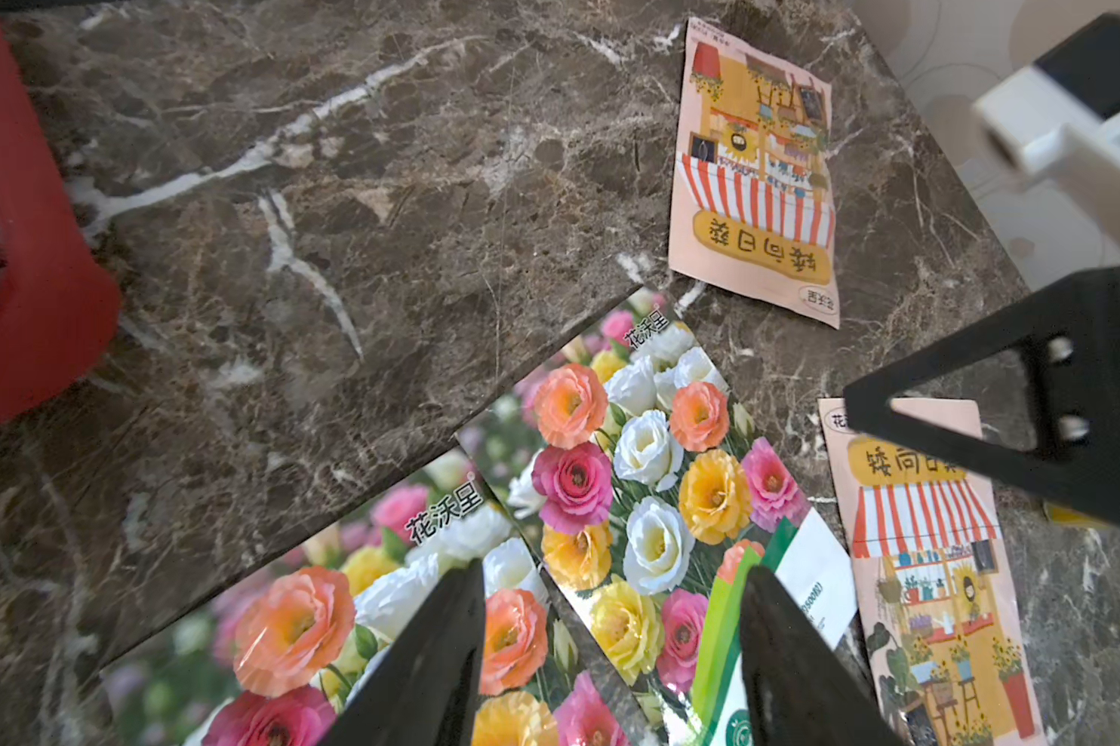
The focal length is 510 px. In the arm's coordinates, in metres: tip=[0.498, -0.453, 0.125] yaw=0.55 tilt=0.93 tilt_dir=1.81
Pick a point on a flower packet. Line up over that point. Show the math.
Flower packet: pixel (620, 452)
Where the gripper would land: (497, 568)
Gap right in the picture ~ 0.048 m
Gap up in the picture ~ 0.040 m
Picture right, in the arm's axes = (cos(yaw), sin(yaw)) = (cos(0.55), sin(0.55)) = (0.853, 0.523)
Picture up, in the arm's axes = (-sin(yaw), cos(yaw)) = (-0.523, 0.853)
Move = gap right * picture right + gap up * picture up = 0.048 * (0.853, 0.523) + 0.040 * (-0.523, 0.853) = (0.020, 0.059) m
New position = tip + move = (0.498, -0.453) + (0.020, 0.059) = (0.518, -0.394) m
Length of the move = sqrt(0.020**2 + 0.059**2) = 0.062 m
Lined up before moving (within 0.02 m)? 0.062 >= 0.02, so no
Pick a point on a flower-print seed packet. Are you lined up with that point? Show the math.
Flower-print seed packet: pixel (751, 216)
Where the gripper would land: (497, 568)
Gap right in the picture ~ 0.129 m
Gap up in the picture ~ 0.166 m
Picture right, in the arm's axes = (cos(yaw), sin(yaw)) = (cos(0.55), sin(0.55)) = (0.853, 0.523)
Picture up, in the arm's axes = (-sin(yaw), cos(yaw)) = (-0.523, 0.853)
Move = gap right * picture right + gap up * picture up = 0.129 * (0.853, 0.523) + 0.166 * (-0.523, 0.853) = (0.023, 0.209) m
New position = tip + move = (0.498, -0.453) + (0.023, 0.209) = (0.521, -0.244) m
Length of the move = sqrt(0.023**2 + 0.209**2) = 0.210 m
Lined up (within 0.02 m)? 0.210 >= 0.02, so no
